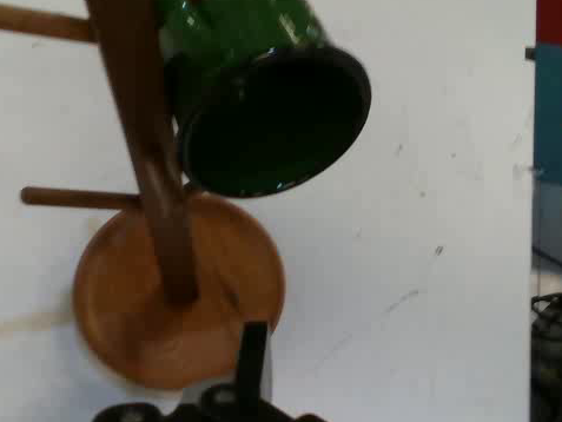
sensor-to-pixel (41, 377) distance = 19.4 inches
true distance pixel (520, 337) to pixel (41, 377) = 13.2 inches
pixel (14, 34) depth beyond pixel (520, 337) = 4.9 inches
